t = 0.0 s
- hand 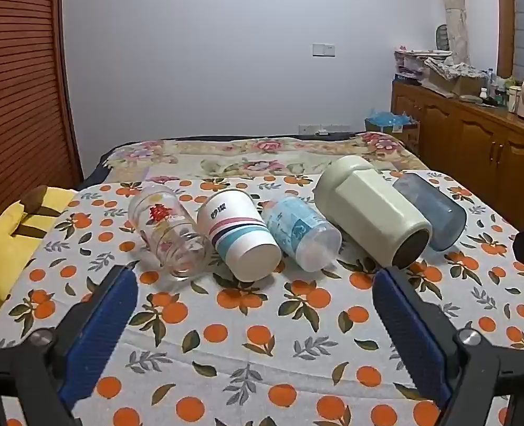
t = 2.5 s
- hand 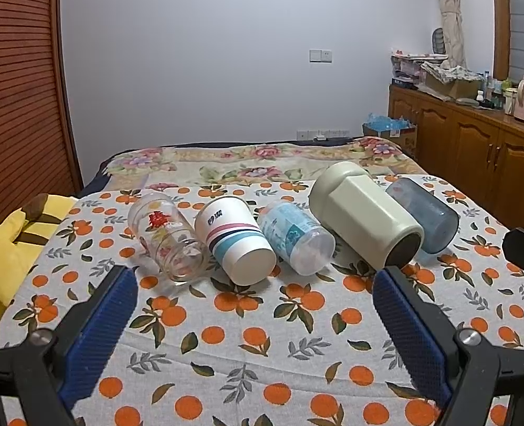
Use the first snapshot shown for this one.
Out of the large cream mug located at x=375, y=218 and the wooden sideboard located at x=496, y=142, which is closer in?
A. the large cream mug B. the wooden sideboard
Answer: A
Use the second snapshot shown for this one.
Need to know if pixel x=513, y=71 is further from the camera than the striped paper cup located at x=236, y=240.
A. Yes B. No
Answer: A
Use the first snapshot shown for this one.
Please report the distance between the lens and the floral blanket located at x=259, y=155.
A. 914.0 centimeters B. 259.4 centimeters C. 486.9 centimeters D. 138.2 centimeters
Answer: D
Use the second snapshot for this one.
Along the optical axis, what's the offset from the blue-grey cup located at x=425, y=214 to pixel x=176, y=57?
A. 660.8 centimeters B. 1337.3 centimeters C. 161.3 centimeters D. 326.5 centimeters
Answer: C
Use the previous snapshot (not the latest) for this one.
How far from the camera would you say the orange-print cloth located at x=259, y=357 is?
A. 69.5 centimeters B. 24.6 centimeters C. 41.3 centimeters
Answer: B
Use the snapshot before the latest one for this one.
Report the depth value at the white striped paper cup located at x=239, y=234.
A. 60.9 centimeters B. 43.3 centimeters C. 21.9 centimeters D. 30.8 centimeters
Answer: D
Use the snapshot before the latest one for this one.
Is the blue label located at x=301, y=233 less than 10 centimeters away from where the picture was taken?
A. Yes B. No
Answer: B
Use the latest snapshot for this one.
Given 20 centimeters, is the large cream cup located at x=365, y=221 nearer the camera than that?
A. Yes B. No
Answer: B
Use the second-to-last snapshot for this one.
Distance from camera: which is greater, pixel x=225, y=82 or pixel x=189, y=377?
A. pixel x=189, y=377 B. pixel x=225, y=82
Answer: B
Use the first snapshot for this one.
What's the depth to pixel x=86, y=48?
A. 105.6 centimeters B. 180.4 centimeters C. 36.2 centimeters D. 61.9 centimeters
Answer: B
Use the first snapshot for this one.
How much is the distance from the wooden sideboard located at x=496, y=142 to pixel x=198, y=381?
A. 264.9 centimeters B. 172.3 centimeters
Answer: B
